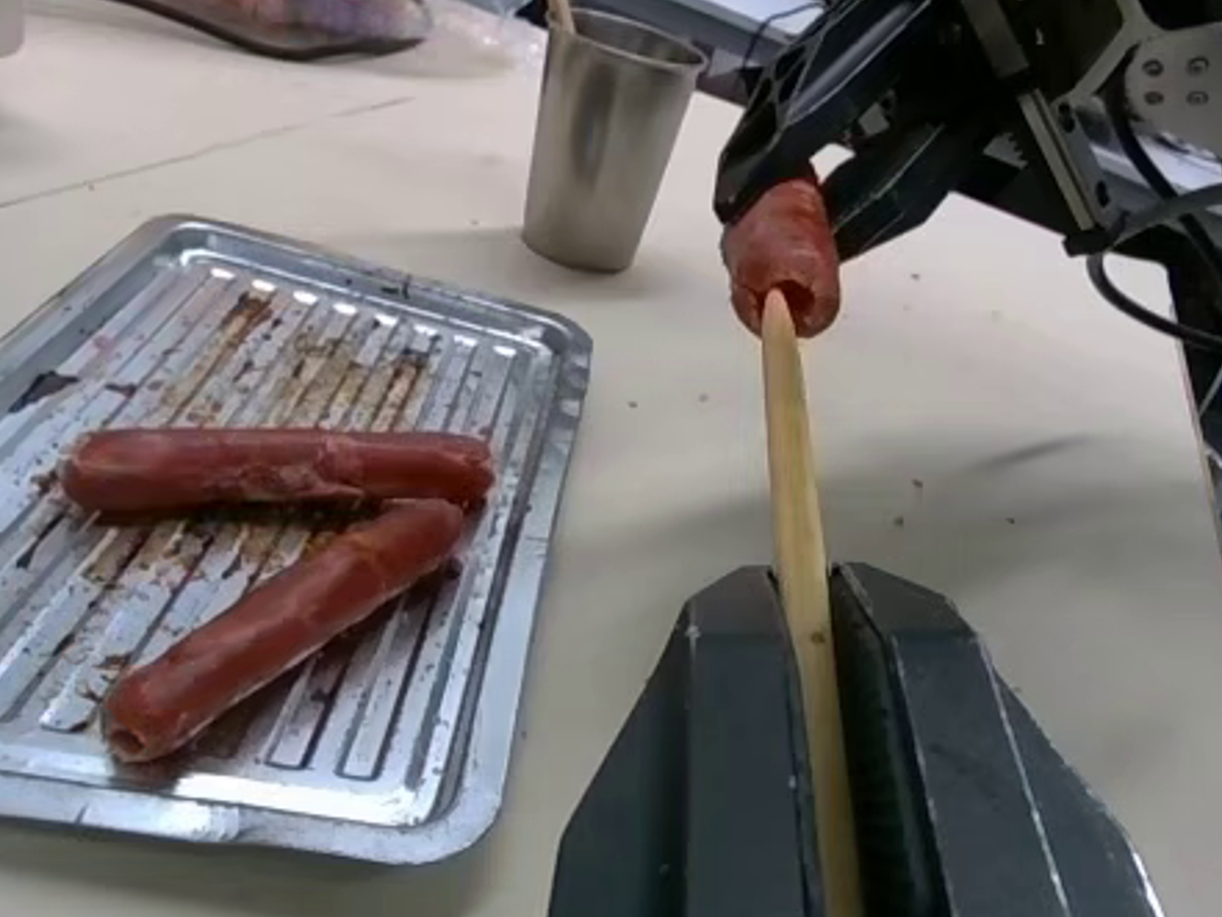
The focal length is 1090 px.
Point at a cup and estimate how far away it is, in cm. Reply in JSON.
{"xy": [619, 81], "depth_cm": 39.8}
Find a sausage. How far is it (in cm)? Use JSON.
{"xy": [162, 705], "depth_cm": 18.4}
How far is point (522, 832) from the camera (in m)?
0.211
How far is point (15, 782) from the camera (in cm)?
17.5
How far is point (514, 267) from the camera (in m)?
0.420
